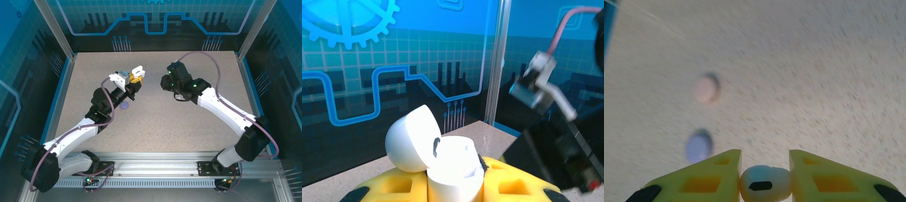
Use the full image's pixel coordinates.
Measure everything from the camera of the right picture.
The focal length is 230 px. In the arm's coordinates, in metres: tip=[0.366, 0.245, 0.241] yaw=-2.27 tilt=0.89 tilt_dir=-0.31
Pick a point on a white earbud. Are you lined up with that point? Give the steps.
White earbud: pixel (762, 186)
Spot straight below the gripper: (765, 161)
Offset right in the image ~ 0.003 m
Offset up in the image ~ -0.008 m
Image right, in the arm's axes = (cos(yaw), sin(yaw)) = (cos(-2.27), sin(-2.27)) = (-0.644, -0.765)
Image up, in the arm's axes = (-sin(yaw), cos(yaw)) = (0.765, -0.644)
Move = offset right * image right + offset up * image up = 0.003 * (-0.644, -0.765) + (-0.008) * (0.765, -0.644) = (-0.008, 0.003) m
Target = tip + move = (0.366, 0.245) + (-0.008, 0.003) = (0.358, 0.248) m
Length of the move = sqrt((-0.008)**2 + 0.003**2) = 0.009 m
Lined up (within 0.02 m)? 0.009 < 0.02, so yes
